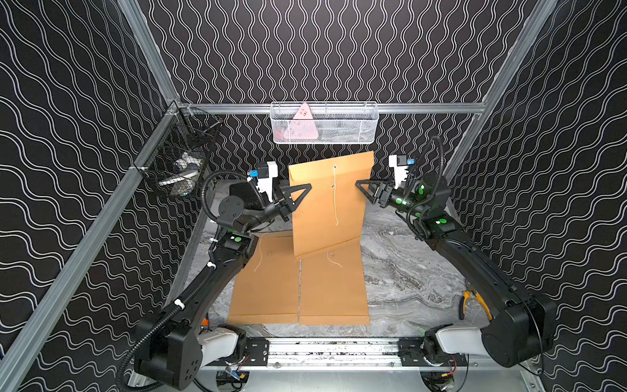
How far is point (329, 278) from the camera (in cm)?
91.9
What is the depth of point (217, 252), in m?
0.545
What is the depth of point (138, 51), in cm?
76.6
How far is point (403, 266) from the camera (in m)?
0.944
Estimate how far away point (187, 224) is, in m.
1.055
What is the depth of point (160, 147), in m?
0.793
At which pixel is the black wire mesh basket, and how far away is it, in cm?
(175, 164), 85.2 cm
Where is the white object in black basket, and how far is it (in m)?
(187, 168), 0.880 m
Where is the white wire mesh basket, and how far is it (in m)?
(359, 122), 0.861 m
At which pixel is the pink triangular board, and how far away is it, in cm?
(302, 126), 88.0 cm
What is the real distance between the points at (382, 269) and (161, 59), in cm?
108.1
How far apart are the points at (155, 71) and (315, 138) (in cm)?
58.7
